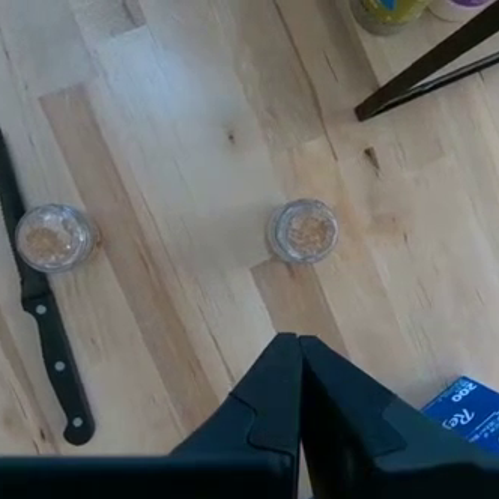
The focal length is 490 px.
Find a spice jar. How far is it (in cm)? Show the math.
Location: (57, 236)
Edge pixels: (28, 264), (80, 212)
Size in pixels = sqrt((80 - 28)^2 + (264 - 212)^2) = 74 px
True size ≈ 4.1 cm
Distance = focal length * true size / size in pixels = 490 * 4.1 / 74 = 27.1 cm
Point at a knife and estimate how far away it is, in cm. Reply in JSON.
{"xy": [38, 299], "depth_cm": 31.9}
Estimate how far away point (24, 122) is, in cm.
31.9
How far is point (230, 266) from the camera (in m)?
0.343
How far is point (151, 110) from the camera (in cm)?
33.0
